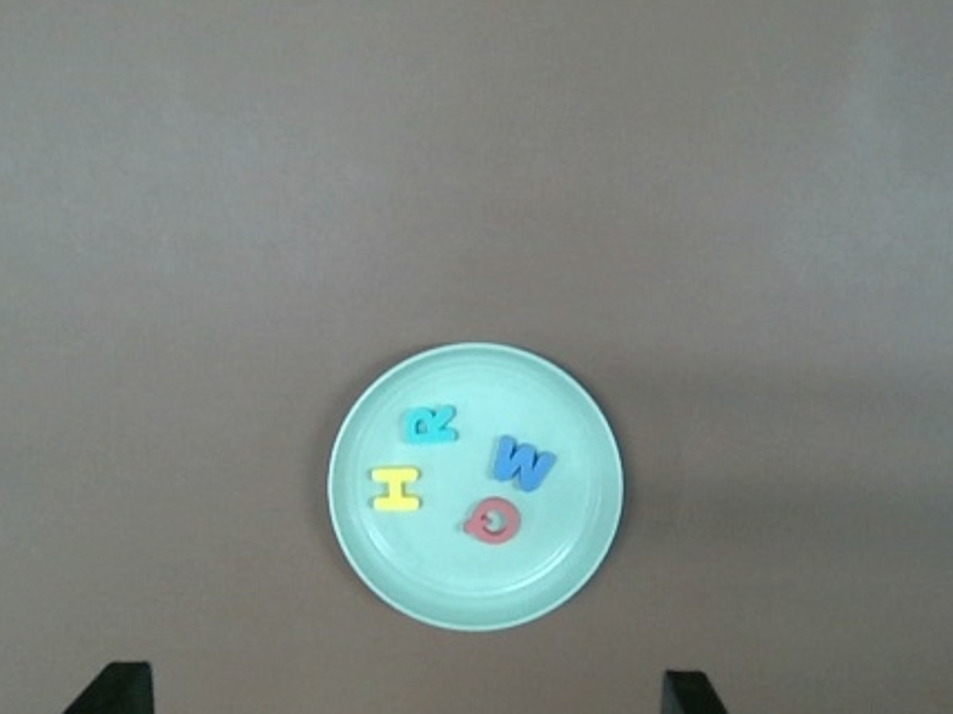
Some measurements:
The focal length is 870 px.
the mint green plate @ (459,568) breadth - 0.20 metres.
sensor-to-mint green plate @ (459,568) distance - 0.61 metres.
